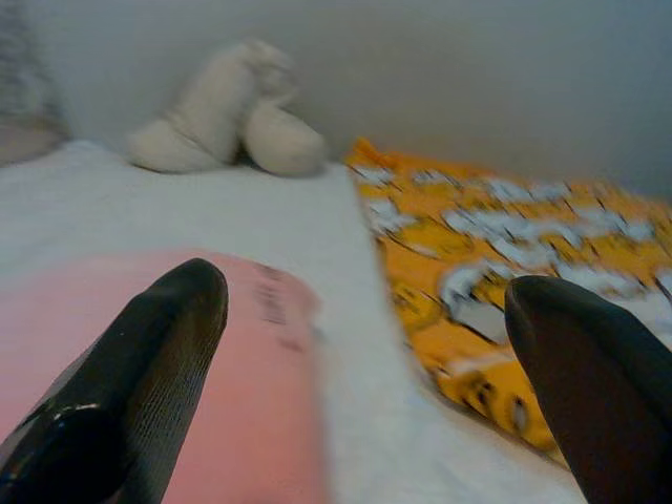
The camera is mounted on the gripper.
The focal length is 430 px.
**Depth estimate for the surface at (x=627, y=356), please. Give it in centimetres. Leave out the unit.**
6.6

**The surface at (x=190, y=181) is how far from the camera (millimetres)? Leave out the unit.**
918

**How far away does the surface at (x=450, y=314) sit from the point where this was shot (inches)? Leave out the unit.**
19.1

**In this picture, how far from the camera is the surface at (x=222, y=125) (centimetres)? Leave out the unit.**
99.6

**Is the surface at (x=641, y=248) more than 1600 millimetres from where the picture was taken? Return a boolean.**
false

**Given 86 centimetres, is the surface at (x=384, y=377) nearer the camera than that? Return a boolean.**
true

